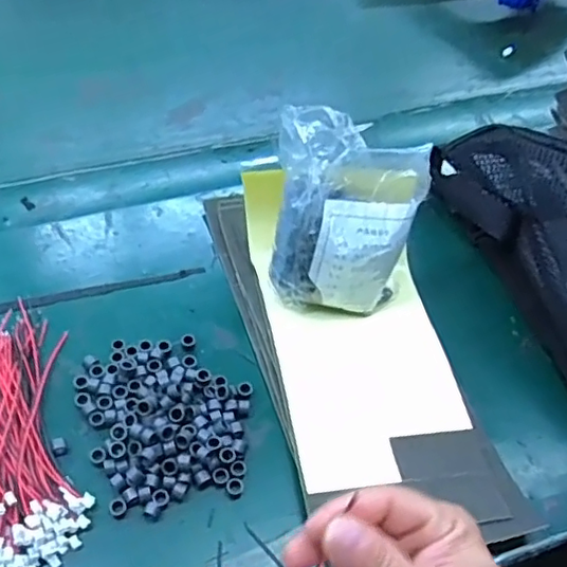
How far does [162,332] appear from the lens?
1.450ft

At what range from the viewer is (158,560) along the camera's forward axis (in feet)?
1.133

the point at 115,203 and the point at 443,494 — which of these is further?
the point at 115,203

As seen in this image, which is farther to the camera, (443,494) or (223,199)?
(223,199)

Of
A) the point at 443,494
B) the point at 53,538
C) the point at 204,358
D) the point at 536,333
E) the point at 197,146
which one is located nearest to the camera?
the point at 53,538

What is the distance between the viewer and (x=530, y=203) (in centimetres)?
49.5

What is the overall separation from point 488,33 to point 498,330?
418 millimetres

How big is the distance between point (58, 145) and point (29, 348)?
209mm

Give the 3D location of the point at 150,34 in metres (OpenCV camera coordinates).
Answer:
(-0.138, -0.254, 0.664)

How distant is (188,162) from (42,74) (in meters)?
0.184

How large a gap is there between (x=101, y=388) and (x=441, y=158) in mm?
337

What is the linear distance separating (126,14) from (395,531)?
60.1cm

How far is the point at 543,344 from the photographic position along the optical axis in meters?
0.474

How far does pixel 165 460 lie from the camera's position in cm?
37.1

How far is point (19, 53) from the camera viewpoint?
0.622 meters

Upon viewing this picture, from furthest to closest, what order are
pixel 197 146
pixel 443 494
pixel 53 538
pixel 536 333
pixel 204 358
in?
pixel 197 146 → pixel 536 333 → pixel 204 358 → pixel 443 494 → pixel 53 538

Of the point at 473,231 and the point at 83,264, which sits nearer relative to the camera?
the point at 83,264

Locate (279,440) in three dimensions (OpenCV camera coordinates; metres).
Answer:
(-0.003, 0.102, 0.401)

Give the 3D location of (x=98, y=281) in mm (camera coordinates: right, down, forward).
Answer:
(-138, 0, 463)

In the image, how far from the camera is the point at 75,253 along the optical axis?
0.473 meters

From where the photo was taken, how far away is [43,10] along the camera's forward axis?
667mm

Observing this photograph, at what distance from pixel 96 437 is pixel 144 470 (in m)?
0.042

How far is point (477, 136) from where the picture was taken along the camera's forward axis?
517mm
